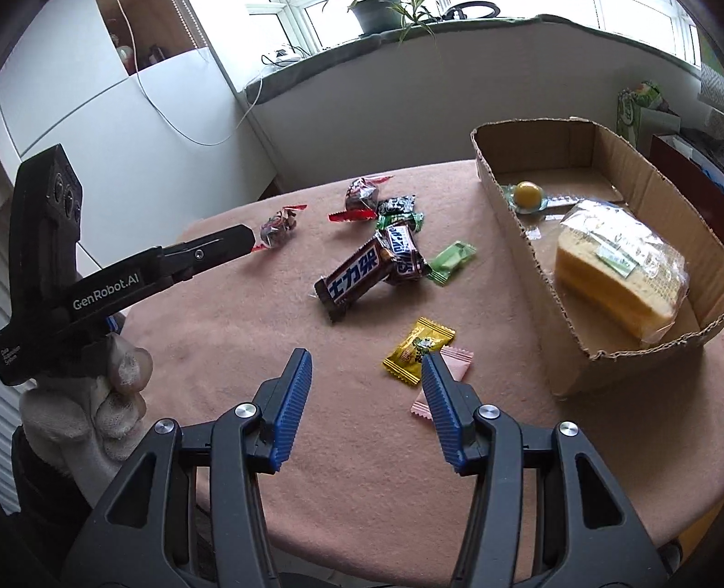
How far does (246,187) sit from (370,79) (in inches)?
18.13

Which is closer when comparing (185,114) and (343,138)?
(185,114)

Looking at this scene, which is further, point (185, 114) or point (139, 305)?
point (185, 114)

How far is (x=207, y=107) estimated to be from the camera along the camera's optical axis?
0.548m

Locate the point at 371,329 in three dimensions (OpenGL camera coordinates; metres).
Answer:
(0.007, -0.027, -0.213)

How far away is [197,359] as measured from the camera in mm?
254

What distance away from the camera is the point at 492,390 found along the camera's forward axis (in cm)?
15.3

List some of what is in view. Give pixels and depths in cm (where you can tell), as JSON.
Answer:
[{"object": "pink candy", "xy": [453, 363]}, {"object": "yellow candy", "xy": [417, 349]}, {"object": "yellow ball-like sweet", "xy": [527, 194], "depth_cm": 21.2}]

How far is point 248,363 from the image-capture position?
23.0 centimetres

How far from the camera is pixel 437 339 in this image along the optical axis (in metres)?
0.185

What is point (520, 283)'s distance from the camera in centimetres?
19.1

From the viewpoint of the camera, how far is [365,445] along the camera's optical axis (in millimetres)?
159

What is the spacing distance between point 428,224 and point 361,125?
0.581 m

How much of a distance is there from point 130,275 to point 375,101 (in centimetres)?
74.2

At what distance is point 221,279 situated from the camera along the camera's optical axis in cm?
33.1

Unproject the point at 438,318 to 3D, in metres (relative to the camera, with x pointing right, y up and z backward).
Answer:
(0.055, -0.018, -0.200)

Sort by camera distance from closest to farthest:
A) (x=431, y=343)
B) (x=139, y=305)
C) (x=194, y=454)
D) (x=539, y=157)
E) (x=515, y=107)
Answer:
(x=194, y=454) → (x=431, y=343) → (x=539, y=157) → (x=139, y=305) → (x=515, y=107)

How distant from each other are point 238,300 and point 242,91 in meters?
0.726
